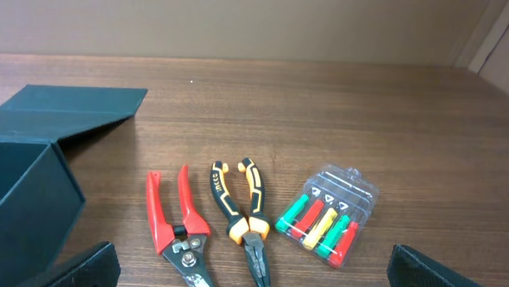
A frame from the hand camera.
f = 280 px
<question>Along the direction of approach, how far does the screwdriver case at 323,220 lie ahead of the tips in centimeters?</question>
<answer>15 centimeters</answer>
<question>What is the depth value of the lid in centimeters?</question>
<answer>41 centimeters</answer>
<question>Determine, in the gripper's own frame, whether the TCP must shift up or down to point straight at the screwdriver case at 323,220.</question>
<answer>down</answer>
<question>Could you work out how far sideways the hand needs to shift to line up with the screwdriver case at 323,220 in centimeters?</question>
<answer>right by 7 centimeters</answer>
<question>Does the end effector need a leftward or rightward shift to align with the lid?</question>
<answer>left</answer>
